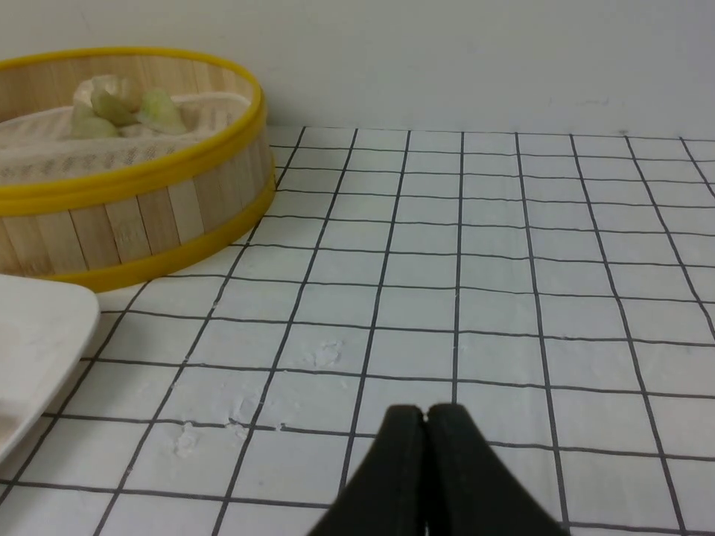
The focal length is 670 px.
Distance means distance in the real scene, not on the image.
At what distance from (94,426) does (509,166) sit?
14.04 inches

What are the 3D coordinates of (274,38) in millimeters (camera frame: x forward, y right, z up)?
(576, -69, 192)

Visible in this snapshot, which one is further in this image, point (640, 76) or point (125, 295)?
point (640, 76)

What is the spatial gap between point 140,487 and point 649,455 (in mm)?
223

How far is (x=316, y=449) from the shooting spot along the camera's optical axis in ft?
1.010

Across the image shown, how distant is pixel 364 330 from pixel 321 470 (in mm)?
97

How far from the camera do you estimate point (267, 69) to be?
59.4 cm

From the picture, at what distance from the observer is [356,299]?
0.399 meters

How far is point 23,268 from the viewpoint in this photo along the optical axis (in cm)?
40.8

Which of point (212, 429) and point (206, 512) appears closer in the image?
point (206, 512)

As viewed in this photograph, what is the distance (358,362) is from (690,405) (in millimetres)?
165

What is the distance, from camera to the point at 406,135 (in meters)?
0.593

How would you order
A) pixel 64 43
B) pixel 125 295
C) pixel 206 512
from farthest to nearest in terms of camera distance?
1. pixel 64 43
2. pixel 125 295
3. pixel 206 512

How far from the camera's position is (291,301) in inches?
15.82

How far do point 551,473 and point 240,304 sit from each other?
0.659 ft

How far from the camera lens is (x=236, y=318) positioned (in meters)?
0.390

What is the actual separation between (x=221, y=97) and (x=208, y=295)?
0.707ft

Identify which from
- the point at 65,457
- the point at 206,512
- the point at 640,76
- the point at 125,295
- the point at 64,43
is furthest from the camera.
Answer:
the point at 64,43

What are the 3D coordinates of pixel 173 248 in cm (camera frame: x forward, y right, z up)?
(42.7, -11.3, 1.2)

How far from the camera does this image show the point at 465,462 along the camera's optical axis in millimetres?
91

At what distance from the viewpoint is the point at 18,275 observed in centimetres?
41.2

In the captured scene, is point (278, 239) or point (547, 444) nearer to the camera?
point (547, 444)

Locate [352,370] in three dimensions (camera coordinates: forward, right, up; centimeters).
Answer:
(34.9, -0.2, -5.3)
